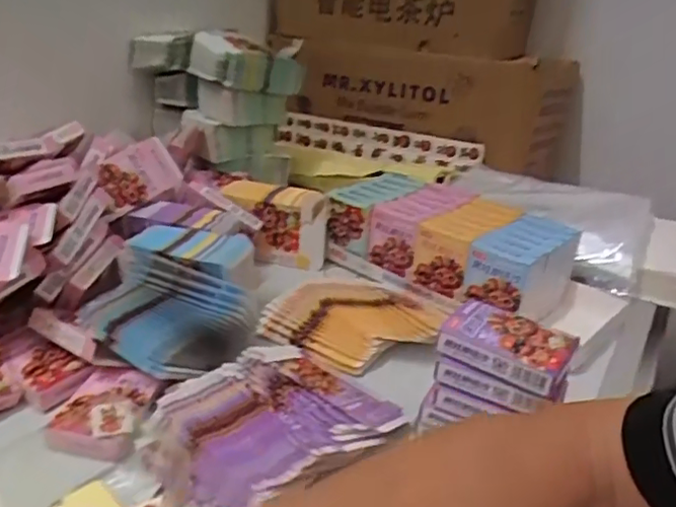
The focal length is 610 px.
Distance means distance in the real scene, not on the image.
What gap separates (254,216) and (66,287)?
255 mm

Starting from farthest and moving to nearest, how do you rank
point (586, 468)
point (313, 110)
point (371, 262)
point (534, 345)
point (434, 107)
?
1. point (313, 110)
2. point (434, 107)
3. point (371, 262)
4. point (534, 345)
5. point (586, 468)

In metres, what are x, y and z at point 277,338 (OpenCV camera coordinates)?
(-0.065, 0.091, 0.648)

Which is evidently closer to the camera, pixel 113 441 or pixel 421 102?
pixel 113 441

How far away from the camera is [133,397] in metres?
0.518

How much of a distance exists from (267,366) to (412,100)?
815 millimetres

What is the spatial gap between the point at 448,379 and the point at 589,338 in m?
0.264

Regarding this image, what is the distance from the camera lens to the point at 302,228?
80.5 centimetres

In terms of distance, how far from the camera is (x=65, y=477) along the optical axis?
466 millimetres

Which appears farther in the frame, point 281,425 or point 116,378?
point 116,378

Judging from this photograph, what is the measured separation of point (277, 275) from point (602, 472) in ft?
1.786

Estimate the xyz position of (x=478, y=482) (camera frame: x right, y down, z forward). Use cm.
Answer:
(6.5, 10.6, 28.6)

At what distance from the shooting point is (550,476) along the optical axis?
0.299 m

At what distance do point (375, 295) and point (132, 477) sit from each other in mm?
332

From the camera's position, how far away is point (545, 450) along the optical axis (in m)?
0.302

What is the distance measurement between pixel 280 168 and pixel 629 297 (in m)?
0.593

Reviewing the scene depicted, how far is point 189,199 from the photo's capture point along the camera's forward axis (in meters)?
0.773

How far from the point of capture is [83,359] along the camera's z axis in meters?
0.549

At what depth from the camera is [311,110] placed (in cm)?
138.0

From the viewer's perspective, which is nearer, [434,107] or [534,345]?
[534,345]

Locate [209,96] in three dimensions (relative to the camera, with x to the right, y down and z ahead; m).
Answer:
(-0.181, -0.221, 0.845)

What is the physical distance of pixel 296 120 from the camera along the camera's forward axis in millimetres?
1260

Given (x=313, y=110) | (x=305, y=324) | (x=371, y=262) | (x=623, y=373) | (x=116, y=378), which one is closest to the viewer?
(x=116, y=378)
